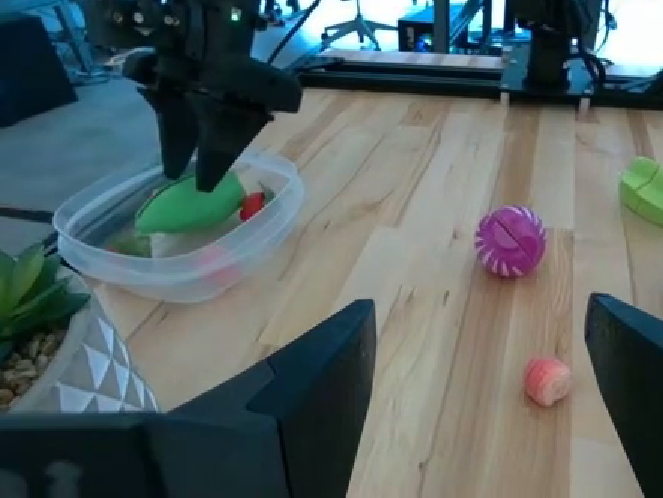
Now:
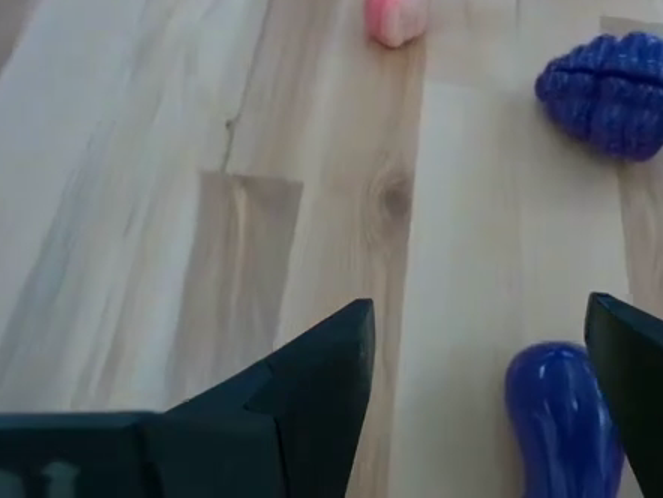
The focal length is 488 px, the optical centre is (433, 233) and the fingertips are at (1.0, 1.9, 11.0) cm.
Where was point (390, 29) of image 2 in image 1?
[545, 395]
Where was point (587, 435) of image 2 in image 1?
out of view
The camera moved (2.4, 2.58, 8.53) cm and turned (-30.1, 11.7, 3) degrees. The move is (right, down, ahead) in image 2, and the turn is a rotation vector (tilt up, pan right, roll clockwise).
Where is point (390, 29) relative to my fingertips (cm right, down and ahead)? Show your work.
Match in image 1: (545, 395)
Lens distortion: small
Without the rotation = (545, 395) rotated by (30.1, -11.7, -3) degrees = (441, 127)
Parallax in y = 127 - 29 = 98 px
Pixels from centre = 127 - 233 = -106 px
Depth = (focal length * move down - pixels from centre * move ahead) / parallax = (488 * 2.58 - (-106) * 8.53) / 98 = (1259.04 - (-904.18)) / 98 = 2163.22 / 98 = 22.1 cm
Right of the camera = (x - centre x) * depth / focal length = (390 - 433) * 22.1 / 488 = -1.9 cm
Down from the camera = (y - centre y) * depth / focal length = (29 - 233) * 22.1 / 488 = -9.2 cm
Offset = (right, down, depth) - fingertips = (-1.9, -9.2, 22.1) - (1.0, 1.9, 11.0) = (-2.9, -11.1, 11.1) cm
If I closed now, would that point be between the fingertips? no
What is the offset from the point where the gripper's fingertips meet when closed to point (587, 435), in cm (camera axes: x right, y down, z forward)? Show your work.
Match in image 1: out of view, so can't triangulate
Estimated depth ~ 13.9 cm
Right of the camera = (x - centre x) * depth / focal length = (587 - 433) * 13.9 / 488 = 4.4 cm
Down from the camera = (y - centre y) * depth / focal length = (435 - 233) * 13.9 / 488 = 5.8 cm
Offset = (right, down, depth) - fingertips = (4.4, 5.8, 13.9) - (1.0, 1.9, 11.0) = (3.4, 3.9, 2.9) cm
If I closed now, would that point be between the fingertips? no
